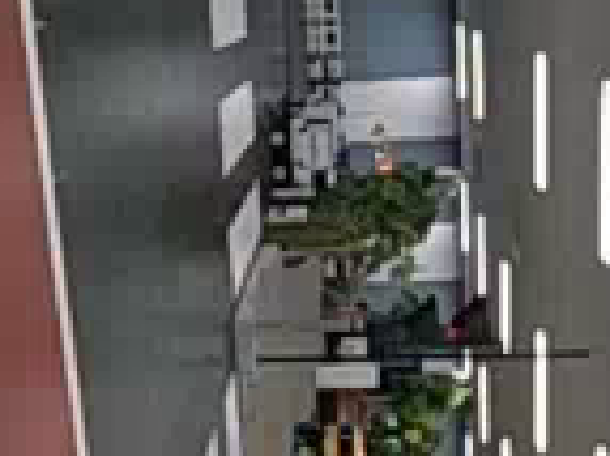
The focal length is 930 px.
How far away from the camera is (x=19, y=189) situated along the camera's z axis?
9.640ft

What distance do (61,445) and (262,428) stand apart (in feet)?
14.449

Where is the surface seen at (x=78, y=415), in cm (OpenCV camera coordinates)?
(-84.9, 70.3, 342.5)

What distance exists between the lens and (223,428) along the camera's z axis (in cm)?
606.7

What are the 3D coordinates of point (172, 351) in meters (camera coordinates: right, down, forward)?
(-0.703, 0.651, 4.858)

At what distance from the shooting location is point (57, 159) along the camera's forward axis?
329.3 cm

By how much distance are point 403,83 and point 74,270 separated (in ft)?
24.465

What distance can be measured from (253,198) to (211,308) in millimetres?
2182

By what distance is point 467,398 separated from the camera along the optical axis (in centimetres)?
1077.8

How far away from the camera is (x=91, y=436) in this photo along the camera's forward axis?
355.1 centimetres

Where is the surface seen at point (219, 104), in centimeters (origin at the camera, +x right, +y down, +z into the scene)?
(-61.8, -88.8, 659.3)

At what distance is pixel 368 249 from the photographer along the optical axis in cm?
920.7

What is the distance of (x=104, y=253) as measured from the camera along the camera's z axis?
3784 millimetres

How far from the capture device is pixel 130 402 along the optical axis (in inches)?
160.39

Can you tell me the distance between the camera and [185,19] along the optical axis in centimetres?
554.1
